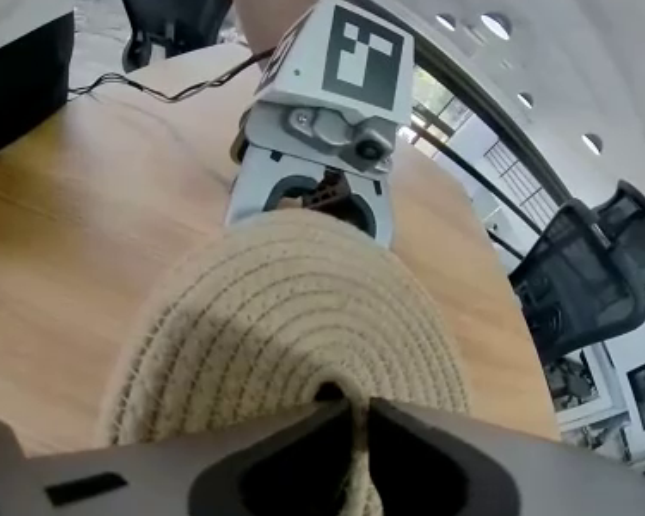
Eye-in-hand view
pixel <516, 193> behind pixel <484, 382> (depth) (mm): 5582
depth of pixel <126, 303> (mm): 156
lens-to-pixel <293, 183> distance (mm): 159
